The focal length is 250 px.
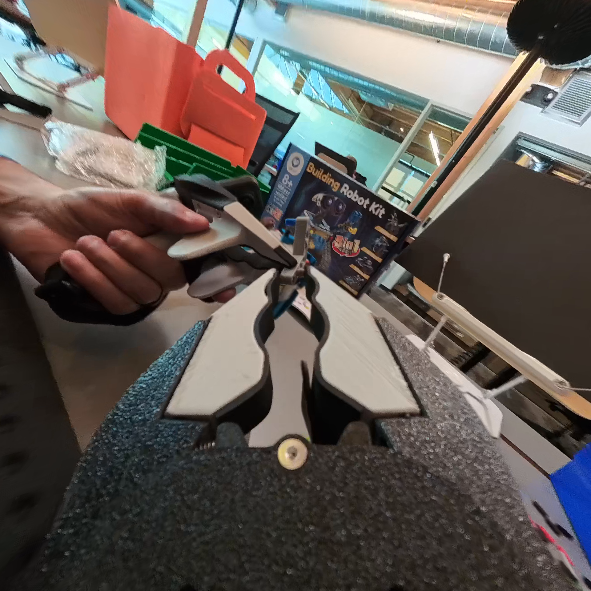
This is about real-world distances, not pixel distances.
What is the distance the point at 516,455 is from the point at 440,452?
20.83 inches

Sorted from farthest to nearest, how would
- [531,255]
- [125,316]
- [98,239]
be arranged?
1. [531,255]
2. [125,316]
3. [98,239]

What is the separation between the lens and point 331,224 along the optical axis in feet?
1.738

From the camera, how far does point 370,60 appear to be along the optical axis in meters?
3.709

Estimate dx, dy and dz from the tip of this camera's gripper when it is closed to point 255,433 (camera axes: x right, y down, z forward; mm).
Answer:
(-33, 132, 57)

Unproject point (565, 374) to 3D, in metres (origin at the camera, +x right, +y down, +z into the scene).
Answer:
(0.383, 0.112, 0.351)

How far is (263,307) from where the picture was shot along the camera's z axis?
10.1 cm

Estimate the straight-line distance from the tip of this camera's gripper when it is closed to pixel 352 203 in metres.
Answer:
0.399

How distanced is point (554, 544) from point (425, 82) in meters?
4.632

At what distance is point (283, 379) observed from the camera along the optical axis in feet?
0.908

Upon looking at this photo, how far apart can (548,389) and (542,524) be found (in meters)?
0.166

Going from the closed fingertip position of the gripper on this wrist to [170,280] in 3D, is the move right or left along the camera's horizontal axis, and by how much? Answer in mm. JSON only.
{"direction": "left", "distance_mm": 92}

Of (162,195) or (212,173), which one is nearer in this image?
(162,195)

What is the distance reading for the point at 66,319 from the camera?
17.2cm

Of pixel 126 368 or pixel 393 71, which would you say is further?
pixel 393 71

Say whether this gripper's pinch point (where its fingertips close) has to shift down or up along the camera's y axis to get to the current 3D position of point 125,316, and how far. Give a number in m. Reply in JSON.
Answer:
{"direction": "down", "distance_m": 0.031}

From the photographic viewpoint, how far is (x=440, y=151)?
389.0 centimetres

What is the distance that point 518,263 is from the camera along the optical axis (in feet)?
1.379

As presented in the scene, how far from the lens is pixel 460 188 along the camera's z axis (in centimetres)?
326.2

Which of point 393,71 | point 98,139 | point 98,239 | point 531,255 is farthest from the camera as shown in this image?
point 393,71

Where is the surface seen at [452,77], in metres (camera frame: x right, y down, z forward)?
(2.002, -2.778, 3.159)

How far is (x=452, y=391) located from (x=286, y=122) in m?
1.497

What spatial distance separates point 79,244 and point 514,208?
626mm

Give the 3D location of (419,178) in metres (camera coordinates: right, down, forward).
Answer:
(2.035, -1.929, 4.073)

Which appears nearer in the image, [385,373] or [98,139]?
[385,373]

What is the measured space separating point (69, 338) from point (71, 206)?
0.100m

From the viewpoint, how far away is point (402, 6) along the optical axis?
264.8 cm
